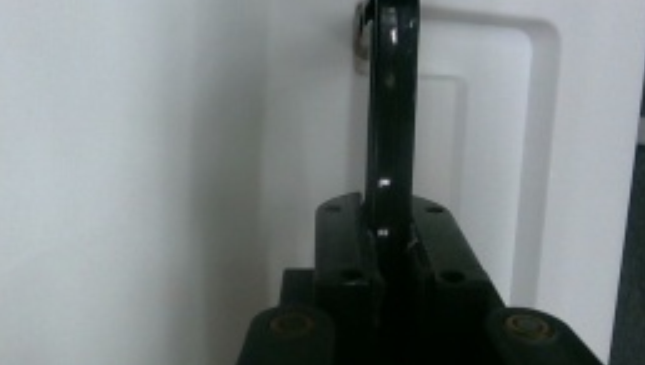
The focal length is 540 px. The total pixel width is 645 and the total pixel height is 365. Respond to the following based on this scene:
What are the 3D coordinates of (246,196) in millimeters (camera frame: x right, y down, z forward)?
(-26, 5, 187)

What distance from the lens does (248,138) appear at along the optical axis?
0.186 m

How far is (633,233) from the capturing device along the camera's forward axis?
4.419 ft

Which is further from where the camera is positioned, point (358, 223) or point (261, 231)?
point (261, 231)

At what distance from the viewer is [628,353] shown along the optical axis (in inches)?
54.40

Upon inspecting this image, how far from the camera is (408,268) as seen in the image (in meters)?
0.089

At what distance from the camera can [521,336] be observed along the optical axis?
0.071m

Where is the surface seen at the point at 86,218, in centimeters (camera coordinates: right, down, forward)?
(-7.6, 1.2, 17.4)

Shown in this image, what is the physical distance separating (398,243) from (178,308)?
115mm

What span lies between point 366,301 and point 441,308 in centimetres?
1.1

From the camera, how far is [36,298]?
0.172 m

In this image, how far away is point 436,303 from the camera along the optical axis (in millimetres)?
77

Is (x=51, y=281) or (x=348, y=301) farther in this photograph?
(x=51, y=281)

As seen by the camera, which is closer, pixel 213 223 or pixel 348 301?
pixel 348 301

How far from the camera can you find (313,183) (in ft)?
0.630

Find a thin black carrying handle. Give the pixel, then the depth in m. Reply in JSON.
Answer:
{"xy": [391, 106], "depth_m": 0.090}

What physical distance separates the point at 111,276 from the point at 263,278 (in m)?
0.051
